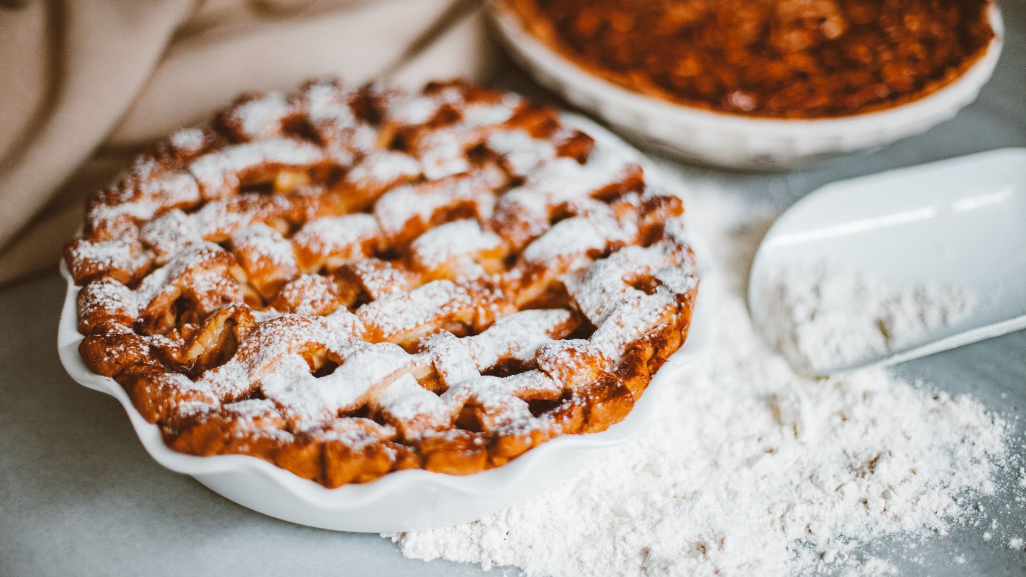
- From end to end, how long is the lattice-top pie? Roughly is fine.
- 255 millimeters
- How far is the lattice-top pie from me, looking through this camera? Roughly is fine.
- 395 millimeters
